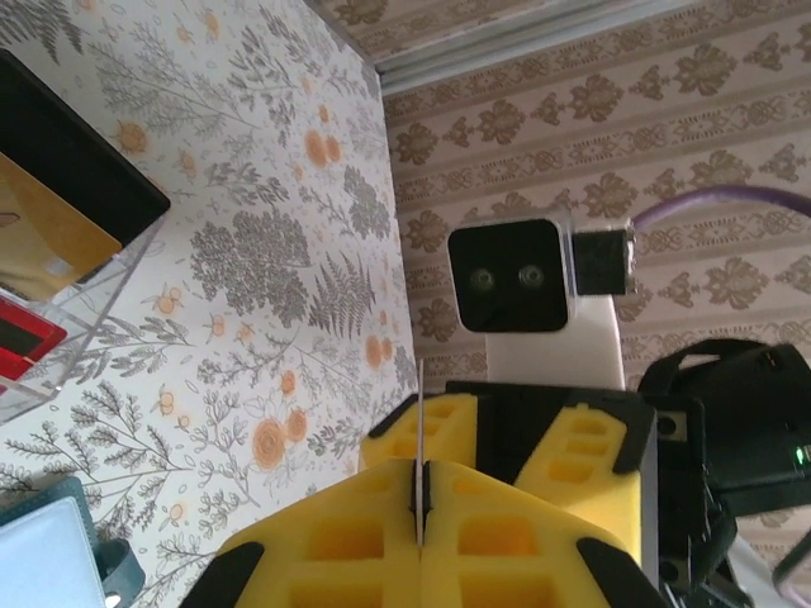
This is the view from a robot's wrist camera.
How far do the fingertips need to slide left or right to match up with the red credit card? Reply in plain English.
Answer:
Maybe 6.2 in left.
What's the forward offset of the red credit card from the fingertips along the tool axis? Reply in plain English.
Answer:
Approximately 4.1 in.
